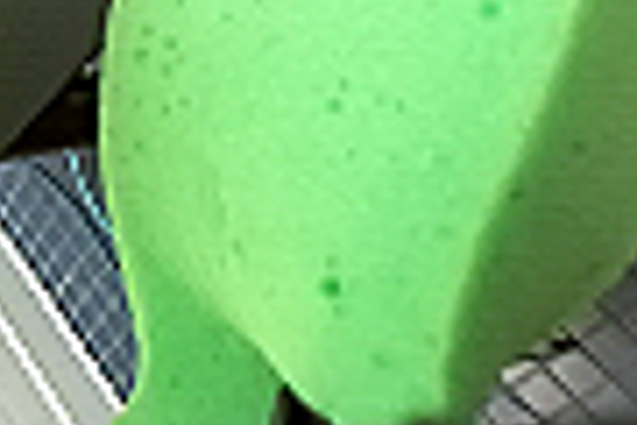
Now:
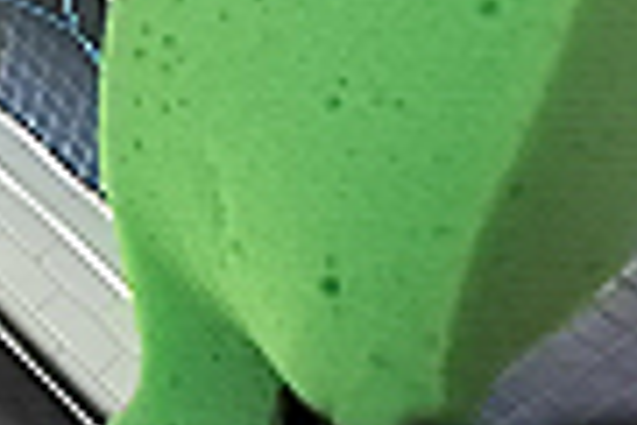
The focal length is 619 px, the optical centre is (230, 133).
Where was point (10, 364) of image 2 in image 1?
out of view
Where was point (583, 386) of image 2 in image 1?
out of view
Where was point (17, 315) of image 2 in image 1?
out of view
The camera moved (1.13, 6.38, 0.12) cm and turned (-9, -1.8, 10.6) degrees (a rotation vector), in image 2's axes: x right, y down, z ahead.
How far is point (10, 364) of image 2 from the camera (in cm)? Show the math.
In image 1: out of view, so can't triangulate
Estimated depth ≈ 102.7 cm
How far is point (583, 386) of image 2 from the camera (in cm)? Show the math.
In image 1: out of view, so can't triangulate
Estimated depth ≈ 79.4 cm
